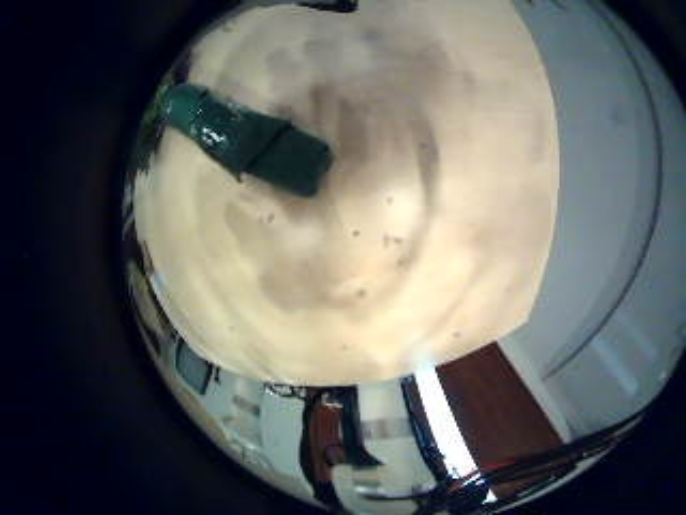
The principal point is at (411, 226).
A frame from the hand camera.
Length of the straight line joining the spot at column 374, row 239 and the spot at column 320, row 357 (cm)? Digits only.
20.5
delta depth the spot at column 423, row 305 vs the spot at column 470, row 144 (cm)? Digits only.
4.8
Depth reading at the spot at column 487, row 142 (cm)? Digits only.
11.5
